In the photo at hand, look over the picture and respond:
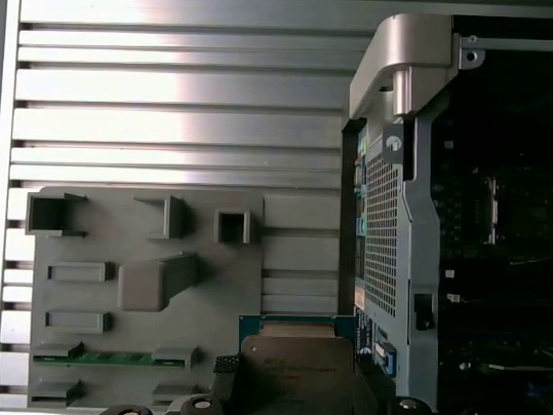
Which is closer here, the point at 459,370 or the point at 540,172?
the point at 459,370

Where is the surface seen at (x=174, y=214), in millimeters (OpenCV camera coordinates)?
(-91, 6, 364)

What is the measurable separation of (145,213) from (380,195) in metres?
0.22

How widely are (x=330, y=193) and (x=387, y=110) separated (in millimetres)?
122

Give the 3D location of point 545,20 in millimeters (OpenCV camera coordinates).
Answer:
(153, -107, 232)

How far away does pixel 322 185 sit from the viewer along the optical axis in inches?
15.65

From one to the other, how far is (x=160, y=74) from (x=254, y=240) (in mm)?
190

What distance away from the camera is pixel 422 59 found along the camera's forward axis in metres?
0.23

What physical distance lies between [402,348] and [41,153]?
373 millimetres

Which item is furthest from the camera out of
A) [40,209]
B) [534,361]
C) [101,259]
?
[101,259]

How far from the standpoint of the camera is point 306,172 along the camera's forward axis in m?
0.40

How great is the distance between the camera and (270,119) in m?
0.40

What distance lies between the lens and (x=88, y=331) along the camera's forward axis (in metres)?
0.37

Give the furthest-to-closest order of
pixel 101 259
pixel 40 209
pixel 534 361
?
pixel 101 259, pixel 40 209, pixel 534 361

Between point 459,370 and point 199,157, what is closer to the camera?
point 459,370

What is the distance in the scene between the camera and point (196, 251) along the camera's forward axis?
1.270ft

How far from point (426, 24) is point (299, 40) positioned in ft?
0.65

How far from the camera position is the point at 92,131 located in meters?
0.40

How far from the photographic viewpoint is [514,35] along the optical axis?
232mm

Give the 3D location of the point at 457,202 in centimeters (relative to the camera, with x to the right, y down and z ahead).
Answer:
(16.6, -0.4, 37.5)

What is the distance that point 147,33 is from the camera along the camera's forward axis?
407 millimetres

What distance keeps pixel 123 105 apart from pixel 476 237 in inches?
14.18
